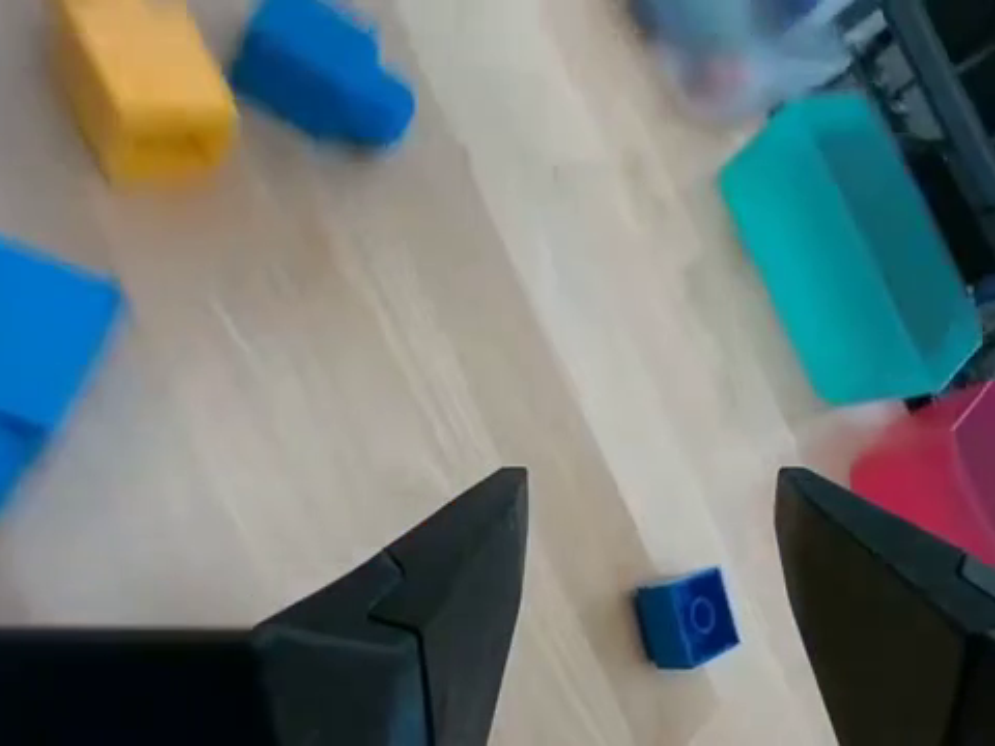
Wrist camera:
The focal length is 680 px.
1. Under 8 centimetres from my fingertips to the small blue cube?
No.
